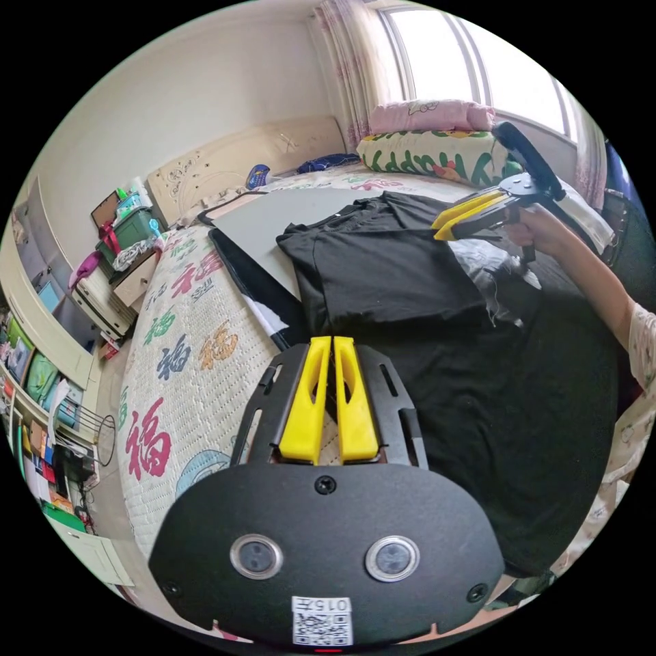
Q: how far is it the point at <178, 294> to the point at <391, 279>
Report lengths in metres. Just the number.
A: 0.604
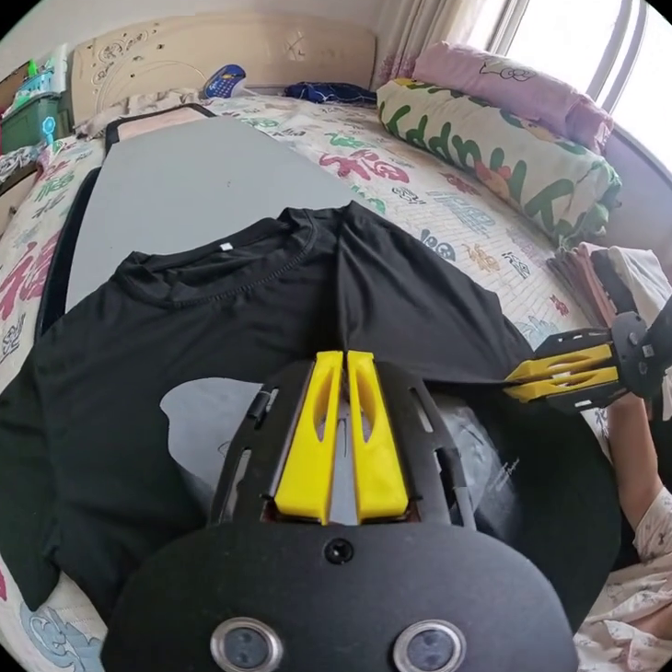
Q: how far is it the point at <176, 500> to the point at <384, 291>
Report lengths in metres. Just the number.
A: 0.331
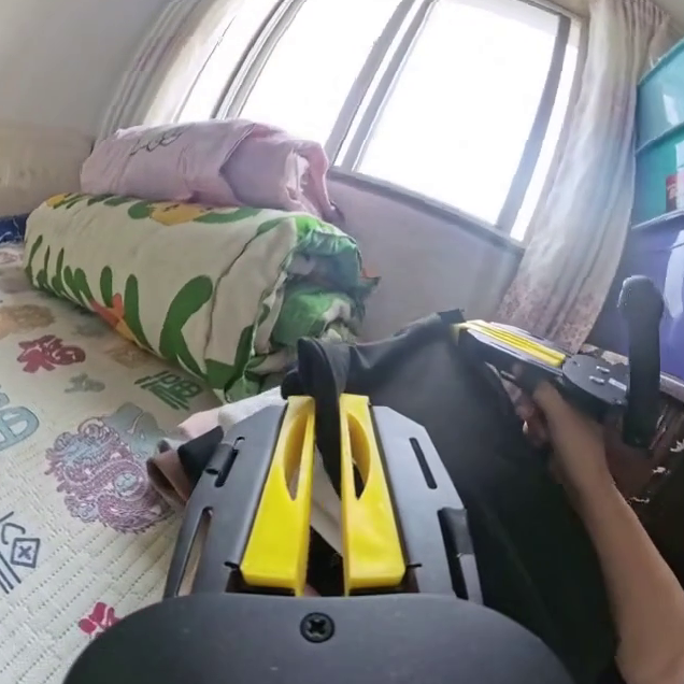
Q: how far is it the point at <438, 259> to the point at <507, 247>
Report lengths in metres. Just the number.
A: 0.269
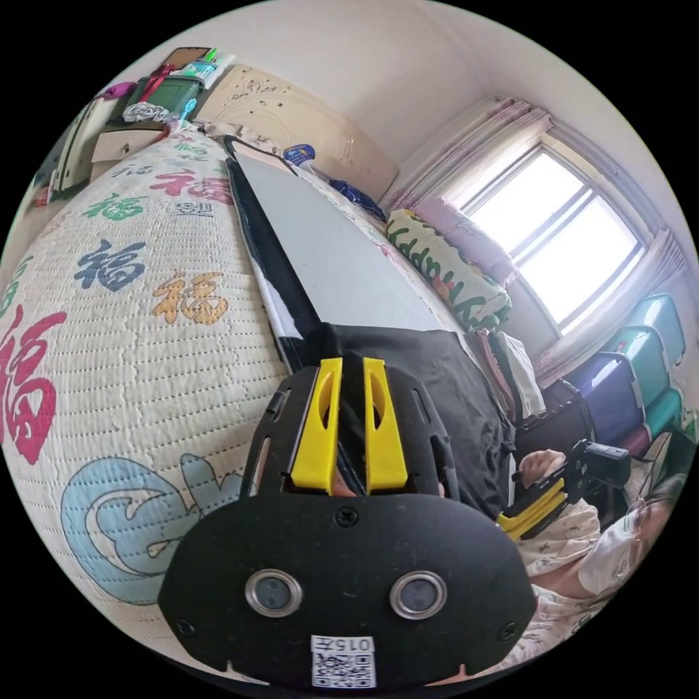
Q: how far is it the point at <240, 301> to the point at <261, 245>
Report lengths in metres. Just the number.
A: 0.136
